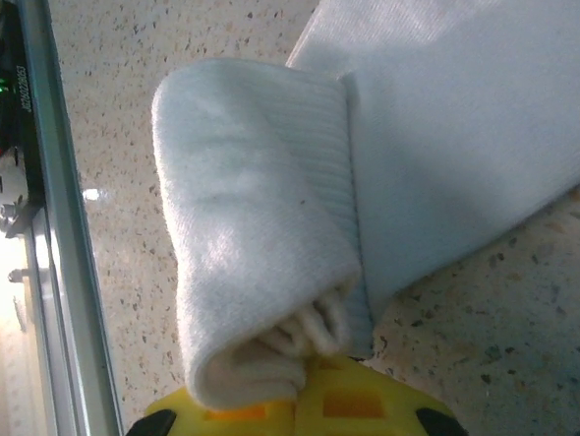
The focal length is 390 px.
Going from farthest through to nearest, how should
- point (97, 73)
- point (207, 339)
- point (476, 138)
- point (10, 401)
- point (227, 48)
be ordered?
point (10, 401) → point (97, 73) → point (227, 48) → point (476, 138) → point (207, 339)

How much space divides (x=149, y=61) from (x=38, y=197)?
14.8 centimetres

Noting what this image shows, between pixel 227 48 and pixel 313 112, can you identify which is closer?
pixel 313 112

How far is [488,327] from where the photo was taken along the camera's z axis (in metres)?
0.088

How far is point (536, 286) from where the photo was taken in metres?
0.083

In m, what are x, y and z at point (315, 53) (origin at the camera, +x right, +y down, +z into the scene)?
(0.008, -0.049, 0.116)

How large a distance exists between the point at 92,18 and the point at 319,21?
187mm

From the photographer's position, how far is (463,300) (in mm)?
92

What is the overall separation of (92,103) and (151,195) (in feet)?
0.297

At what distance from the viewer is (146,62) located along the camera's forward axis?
191 mm

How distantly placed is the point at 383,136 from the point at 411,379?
6.3 centimetres

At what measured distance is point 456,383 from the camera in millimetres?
92

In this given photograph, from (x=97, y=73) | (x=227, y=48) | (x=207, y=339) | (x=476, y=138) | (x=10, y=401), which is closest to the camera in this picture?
(x=207, y=339)

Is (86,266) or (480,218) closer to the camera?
(480,218)

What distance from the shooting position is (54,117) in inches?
11.13

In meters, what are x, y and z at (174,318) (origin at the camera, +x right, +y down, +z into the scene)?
(-0.050, 0.043, 0.165)

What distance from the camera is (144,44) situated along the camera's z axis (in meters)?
0.194

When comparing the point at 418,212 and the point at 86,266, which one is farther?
the point at 86,266

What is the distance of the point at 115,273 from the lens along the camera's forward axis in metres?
0.201

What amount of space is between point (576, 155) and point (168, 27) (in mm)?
173

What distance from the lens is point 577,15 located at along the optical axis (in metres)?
0.073

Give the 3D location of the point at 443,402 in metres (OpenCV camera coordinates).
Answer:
(0.038, 0.045, 0.093)
